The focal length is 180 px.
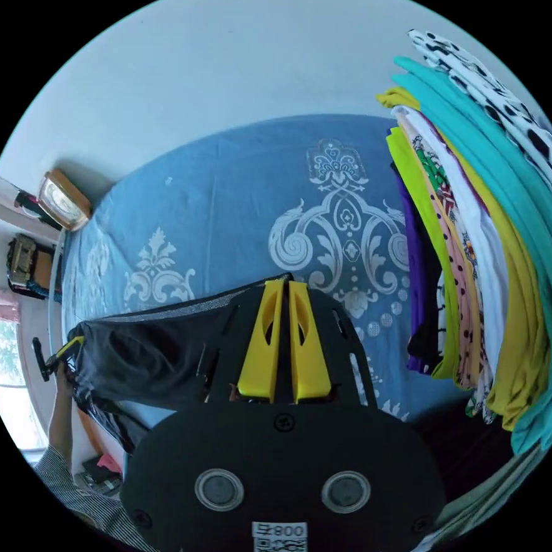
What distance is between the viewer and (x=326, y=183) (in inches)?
13.93

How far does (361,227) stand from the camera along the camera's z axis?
32.0 cm

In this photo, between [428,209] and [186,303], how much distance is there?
0.500 metres

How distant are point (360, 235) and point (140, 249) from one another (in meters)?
0.613

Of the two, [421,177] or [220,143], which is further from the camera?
[220,143]

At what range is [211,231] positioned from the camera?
399 mm

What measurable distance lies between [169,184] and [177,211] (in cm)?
14.1

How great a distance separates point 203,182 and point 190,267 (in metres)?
0.244

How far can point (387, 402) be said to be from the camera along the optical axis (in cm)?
23.9

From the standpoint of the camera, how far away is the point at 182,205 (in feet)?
1.451

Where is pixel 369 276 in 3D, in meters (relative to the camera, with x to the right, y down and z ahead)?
(0.175, -0.001, 0.299)

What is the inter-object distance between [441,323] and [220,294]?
1.286 ft

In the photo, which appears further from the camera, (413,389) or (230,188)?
(230,188)

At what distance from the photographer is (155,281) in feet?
1.389

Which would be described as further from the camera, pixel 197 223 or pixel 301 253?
pixel 197 223

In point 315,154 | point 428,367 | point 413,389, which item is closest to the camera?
point 428,367

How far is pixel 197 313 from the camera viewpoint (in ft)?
1.184

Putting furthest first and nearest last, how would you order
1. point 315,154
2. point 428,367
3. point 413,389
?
1. point 315,154
2. point 413,389
3. point 428,367

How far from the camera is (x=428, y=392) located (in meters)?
0.219

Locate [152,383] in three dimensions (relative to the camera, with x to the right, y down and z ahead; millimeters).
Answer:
(-348, 286, 358)

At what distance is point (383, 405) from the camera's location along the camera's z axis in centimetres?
23.9

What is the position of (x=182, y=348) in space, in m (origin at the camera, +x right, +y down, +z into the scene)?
(-0.221, 0.164, 0.356)

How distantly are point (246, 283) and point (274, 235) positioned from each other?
0.113m
